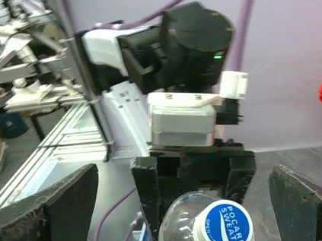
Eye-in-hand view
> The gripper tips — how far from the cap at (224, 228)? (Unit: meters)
I'd put it at 0.040 meters.
